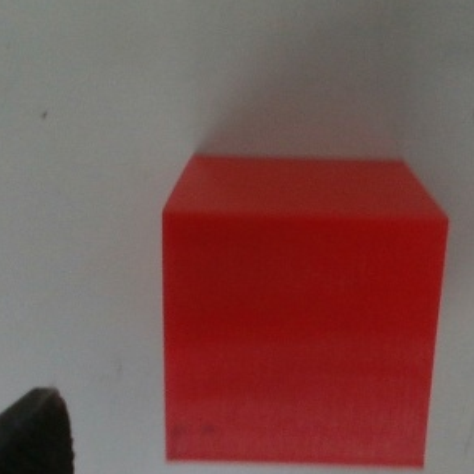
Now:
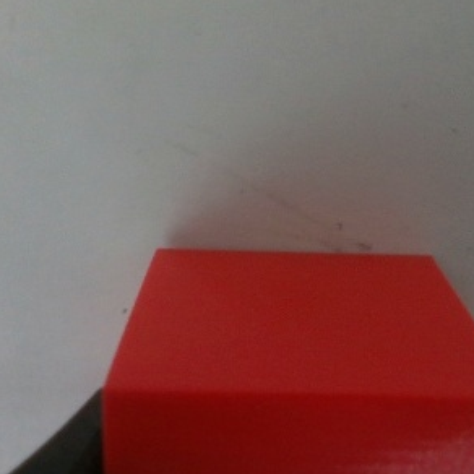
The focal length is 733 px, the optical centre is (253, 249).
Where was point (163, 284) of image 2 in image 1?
moved
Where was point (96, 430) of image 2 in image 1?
on the gripper
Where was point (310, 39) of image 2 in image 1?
out of view
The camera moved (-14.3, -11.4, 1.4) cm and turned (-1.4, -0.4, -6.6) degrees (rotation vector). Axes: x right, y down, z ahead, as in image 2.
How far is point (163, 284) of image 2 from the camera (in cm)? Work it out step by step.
In image 1: it moved, so can't triangulate
Depth ≈ 12.2 cm
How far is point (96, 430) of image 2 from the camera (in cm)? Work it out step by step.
In image 1: it moves with the camera, so can't triangulate
Depth ≈ 9.9 cm
